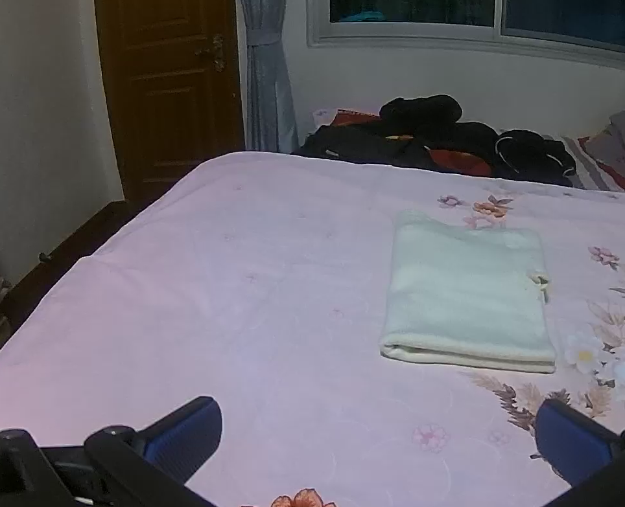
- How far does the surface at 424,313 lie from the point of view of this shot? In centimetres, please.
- Estimated at 54.0 cm.
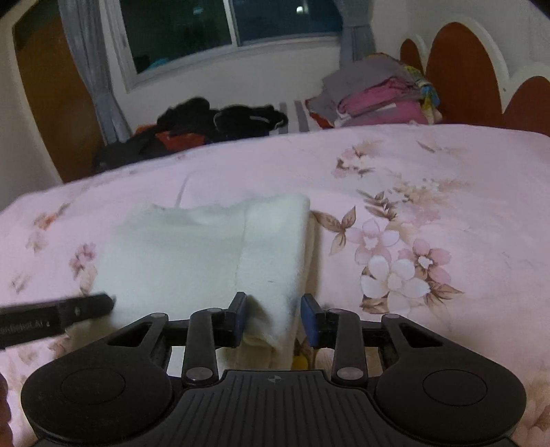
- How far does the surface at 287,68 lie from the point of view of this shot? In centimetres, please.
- Estimated at 151.9 cm.
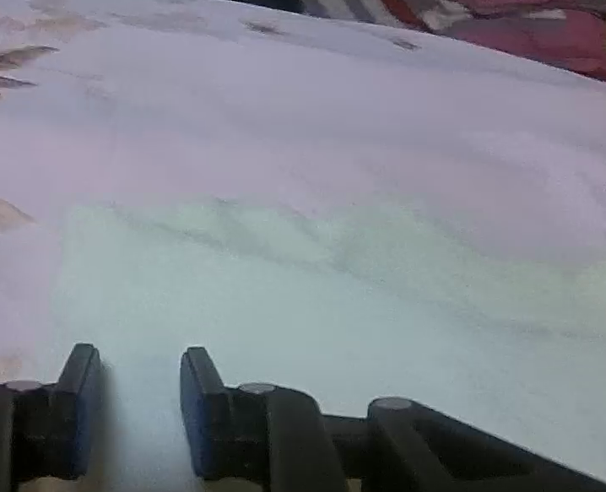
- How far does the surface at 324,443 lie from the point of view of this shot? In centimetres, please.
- Estimated at 9.1 cm.
